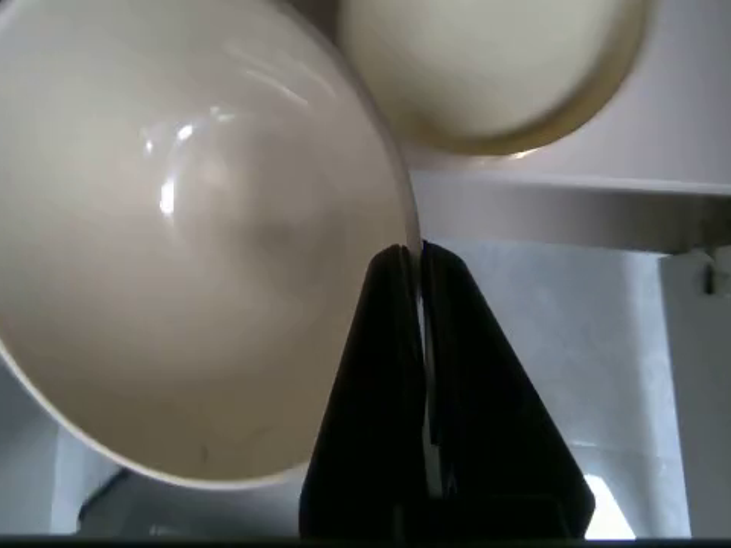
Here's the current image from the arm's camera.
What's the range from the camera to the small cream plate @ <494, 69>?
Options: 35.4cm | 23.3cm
23.3cm
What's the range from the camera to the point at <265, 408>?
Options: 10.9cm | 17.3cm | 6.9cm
17.3cm
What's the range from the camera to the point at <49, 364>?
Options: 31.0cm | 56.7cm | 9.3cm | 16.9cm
16.9cm
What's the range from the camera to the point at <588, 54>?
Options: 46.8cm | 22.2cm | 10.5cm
22.2cm
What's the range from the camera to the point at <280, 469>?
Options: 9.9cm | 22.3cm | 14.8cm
14.8cm
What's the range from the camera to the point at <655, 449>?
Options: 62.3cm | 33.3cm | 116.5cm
62.3cm
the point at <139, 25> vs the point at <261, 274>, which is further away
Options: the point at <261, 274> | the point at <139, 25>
the point at <261, 274>
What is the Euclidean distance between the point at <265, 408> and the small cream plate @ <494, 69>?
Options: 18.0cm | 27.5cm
18.0cm
